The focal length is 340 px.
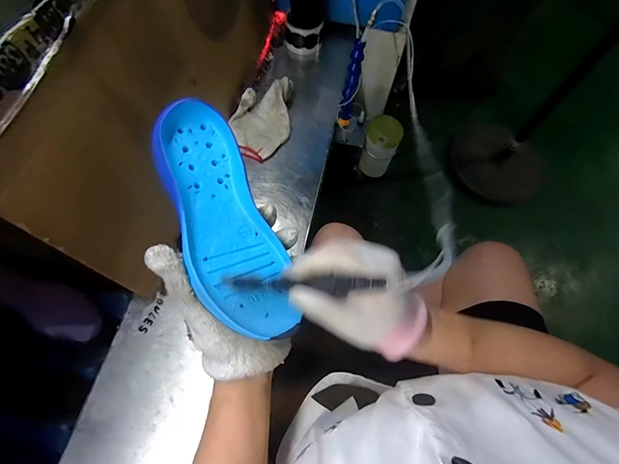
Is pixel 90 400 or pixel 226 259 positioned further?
pixel 90 400

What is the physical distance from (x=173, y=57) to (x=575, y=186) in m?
1.563

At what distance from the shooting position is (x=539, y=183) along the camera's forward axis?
1.411m

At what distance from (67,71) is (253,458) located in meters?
0.379

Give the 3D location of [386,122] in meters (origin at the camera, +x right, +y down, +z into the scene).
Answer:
(0.164, -0.232, 0.715)

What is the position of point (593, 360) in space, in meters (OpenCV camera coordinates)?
(0.272, 0.124, 0.322)

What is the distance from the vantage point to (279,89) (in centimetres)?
61.6

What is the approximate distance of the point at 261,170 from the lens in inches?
24.16

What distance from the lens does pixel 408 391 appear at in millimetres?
284

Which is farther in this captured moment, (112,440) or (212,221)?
(112,440)

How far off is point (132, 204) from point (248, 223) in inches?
7.66

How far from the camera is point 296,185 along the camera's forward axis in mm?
608

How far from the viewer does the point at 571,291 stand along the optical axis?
1.275 meters

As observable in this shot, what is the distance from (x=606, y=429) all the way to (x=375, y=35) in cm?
80.7

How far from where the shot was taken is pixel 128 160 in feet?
1.332

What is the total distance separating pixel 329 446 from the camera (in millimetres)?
249

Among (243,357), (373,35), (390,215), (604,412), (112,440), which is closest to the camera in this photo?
(604,412)

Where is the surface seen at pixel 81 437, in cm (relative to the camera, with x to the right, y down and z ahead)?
(-29.2, 26.3, 43.1)

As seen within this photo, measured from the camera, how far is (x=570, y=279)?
1.280 metres

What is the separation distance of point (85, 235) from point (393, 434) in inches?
13.96

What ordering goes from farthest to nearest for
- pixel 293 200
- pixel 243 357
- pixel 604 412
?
pixel 293 200, pixel 243 357, pixel 604 412

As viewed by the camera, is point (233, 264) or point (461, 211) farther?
point (461, 211)

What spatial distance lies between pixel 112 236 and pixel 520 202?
155.0 centimetres
